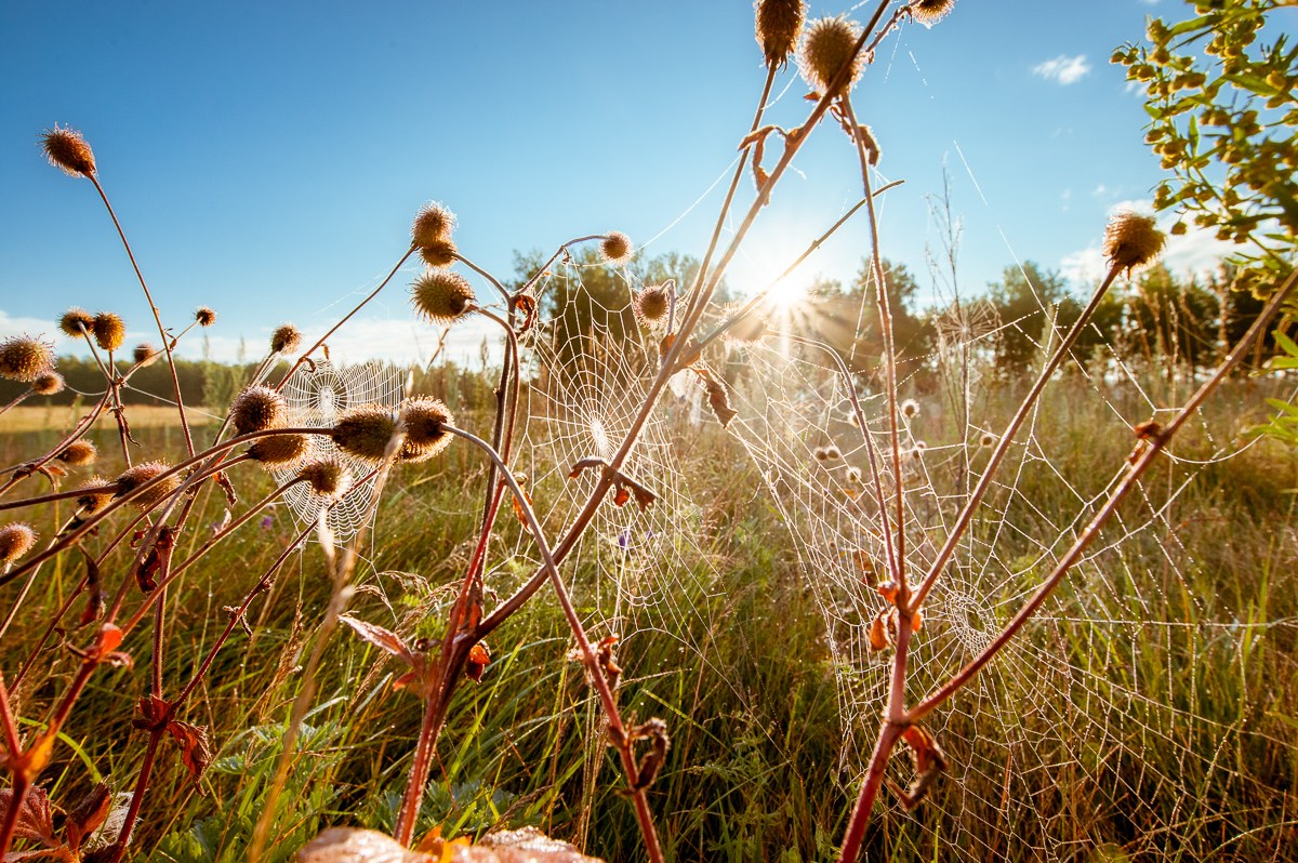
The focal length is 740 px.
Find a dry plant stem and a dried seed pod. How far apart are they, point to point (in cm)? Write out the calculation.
Dry plant stem: pixel (1006, 446), depth ~ 16.4 cm
Dried seed pod: pixel (830, 52), depth ~ 16.8 cm
Difference in the image plane ~ 9.7 cm
Depth difference = 16.8 - 16.4 = 0.4 cm
Total distance = sqrt(difference in the image plane**2 + depth difference**2) = sqrt(9.7**2 + 0.4**2) = 9.7 cm
